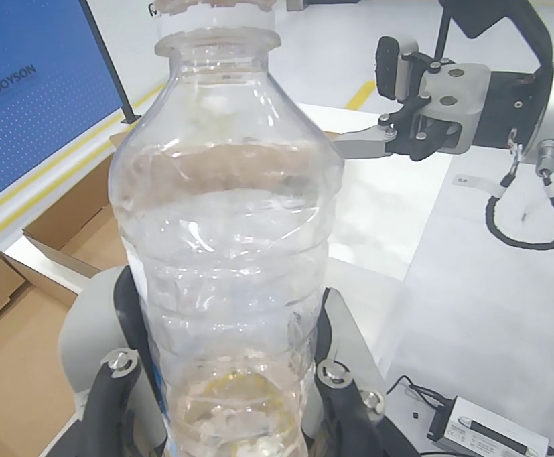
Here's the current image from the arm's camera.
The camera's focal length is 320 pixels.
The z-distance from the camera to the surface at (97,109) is 8.1 ft.
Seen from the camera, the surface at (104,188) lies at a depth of 1.8 ft.
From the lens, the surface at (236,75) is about 0.3 ft away.
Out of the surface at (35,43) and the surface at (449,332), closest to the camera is the surface at (449,332).
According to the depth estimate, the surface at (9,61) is 6.1 ft from the camera.
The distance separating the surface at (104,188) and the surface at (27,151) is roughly 6.9 ft.
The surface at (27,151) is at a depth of 6.8 ft.
